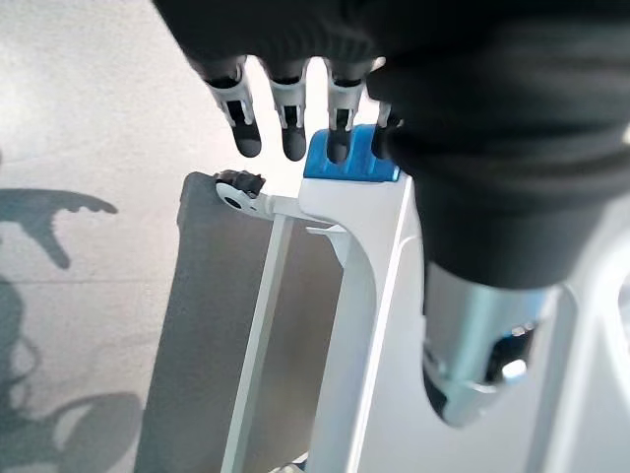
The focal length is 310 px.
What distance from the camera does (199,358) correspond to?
0.693 m

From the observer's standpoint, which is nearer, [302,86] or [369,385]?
[302,86]

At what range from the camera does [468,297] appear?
6.7cm

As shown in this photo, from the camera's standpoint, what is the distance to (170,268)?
61.7 cm

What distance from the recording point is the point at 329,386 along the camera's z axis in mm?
310

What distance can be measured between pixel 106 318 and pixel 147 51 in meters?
0.469

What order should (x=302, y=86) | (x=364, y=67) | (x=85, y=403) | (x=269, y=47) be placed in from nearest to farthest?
1. (x=269, y=47)
2. (x=364, y=67)
3. (x=302, y=86)
4. (x=85, y=403)

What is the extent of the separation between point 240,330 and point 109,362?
26.6 centimetres

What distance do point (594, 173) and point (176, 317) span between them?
2.287 feet

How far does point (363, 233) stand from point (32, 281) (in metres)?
0.511

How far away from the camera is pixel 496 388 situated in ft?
0.257

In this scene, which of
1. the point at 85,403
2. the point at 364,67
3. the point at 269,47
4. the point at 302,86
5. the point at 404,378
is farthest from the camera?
the point at 85,403

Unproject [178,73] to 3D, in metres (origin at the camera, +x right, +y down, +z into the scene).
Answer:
(-0.263, -0.341, 0.577)

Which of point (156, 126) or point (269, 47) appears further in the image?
point (156, 126)

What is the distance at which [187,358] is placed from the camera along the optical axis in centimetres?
67.4

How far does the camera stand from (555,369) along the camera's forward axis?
18.3 centimetres

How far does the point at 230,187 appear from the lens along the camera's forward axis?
608mm

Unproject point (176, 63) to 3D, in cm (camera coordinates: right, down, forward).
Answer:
(-26.4, -35.6, 57.1)

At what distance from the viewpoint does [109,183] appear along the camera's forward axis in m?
0.524

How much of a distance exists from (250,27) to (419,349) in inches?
8.45

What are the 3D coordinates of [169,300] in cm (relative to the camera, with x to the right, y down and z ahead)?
(-30.3, 8.4, 62.6)

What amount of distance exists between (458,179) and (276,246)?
543 mm

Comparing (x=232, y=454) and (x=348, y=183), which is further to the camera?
(x=232, y=454)
